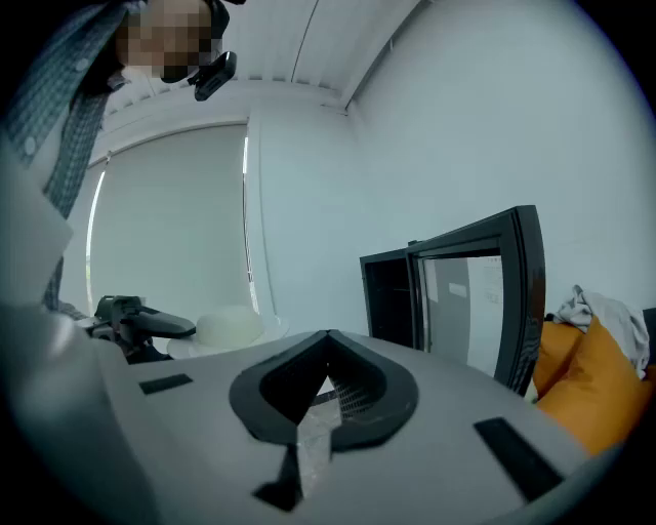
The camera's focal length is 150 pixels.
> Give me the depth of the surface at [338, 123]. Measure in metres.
1.218
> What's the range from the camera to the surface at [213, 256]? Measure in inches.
33.1
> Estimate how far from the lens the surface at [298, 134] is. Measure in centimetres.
106.0
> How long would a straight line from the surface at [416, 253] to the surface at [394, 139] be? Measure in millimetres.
1032
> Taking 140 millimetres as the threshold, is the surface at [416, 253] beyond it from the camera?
yes
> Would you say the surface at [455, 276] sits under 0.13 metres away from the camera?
no
